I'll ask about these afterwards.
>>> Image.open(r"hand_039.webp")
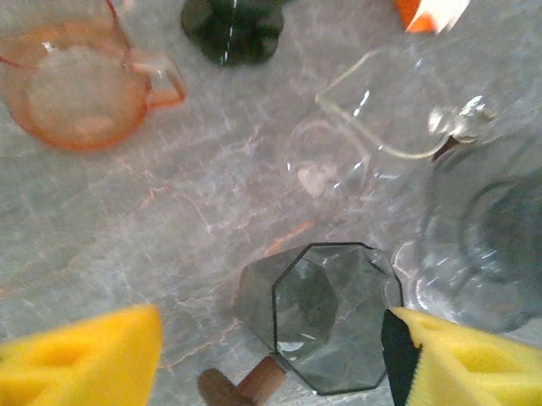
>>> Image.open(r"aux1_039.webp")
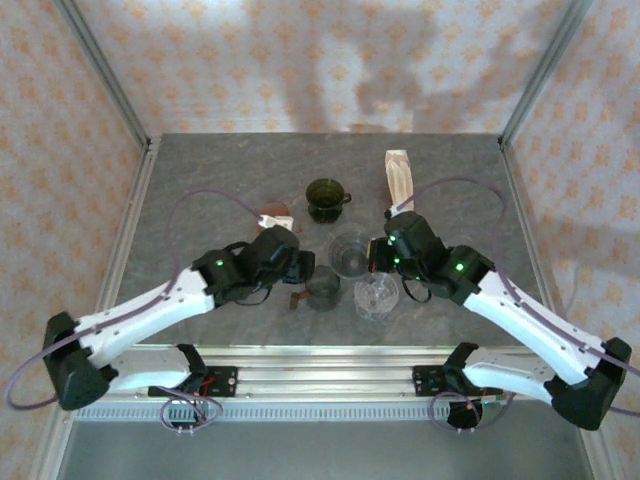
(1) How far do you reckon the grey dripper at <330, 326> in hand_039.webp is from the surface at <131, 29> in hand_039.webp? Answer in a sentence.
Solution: Measured point to point, the grey dripper at <330, 326> in hand_039.webp and the surface at <131, 29> in hand_039.webp are 294 millimetres apart.
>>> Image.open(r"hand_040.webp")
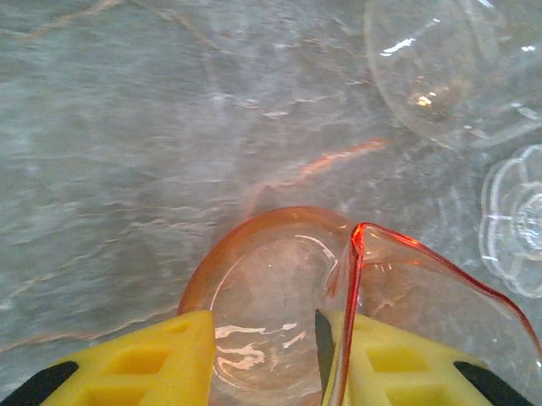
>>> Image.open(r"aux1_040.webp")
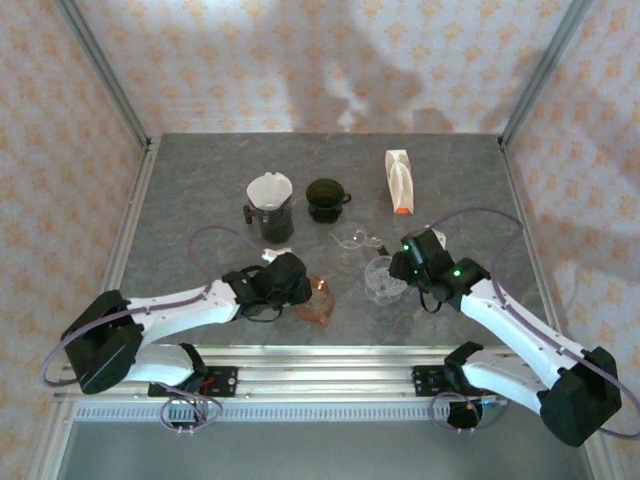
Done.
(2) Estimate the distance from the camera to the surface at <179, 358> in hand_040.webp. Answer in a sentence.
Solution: The surface at <179, 358> in hand_040.webp lies at roughly 66 millimetres from the camera.
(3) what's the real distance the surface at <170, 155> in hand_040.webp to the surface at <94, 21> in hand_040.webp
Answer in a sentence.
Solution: The 3D distance between the surface at <170, 155> in hand_040.webp and the surface at <94, 21> in hand_040.webp comes to 55 millimetres.
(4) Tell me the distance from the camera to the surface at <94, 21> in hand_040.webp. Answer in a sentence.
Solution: The surface at <94, 21> in hand_040.webp is at a depth of 122 millimetres.
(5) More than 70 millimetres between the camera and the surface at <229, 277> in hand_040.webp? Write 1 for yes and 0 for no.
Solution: 1
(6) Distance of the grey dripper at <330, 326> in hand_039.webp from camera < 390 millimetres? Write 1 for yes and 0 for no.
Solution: 1
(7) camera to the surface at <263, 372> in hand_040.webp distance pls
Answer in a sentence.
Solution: From where the picture was taken, the surface at <263, 372> in hand_040.webp is about 151 millimetres away.
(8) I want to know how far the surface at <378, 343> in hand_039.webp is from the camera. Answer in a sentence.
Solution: In camera coordinates, the surface at <378, 343> in hand_039.webp has a depth of 175 millimetres.
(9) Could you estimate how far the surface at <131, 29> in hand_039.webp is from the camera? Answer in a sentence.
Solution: In camera coordinates, the surface at <131, 29> in hand_039.webp has a depth of 294 millimetres.
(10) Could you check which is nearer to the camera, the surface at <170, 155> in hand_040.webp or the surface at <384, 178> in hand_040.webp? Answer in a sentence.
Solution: Checking the surface at <170, 155> in hand_040.webp against the surface at <384, 178> in hand_040.webp, the one with less depth is the surface at <170, 155> in hand_040.webp.
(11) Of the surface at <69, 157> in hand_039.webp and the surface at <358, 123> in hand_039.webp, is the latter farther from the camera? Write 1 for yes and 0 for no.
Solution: 0
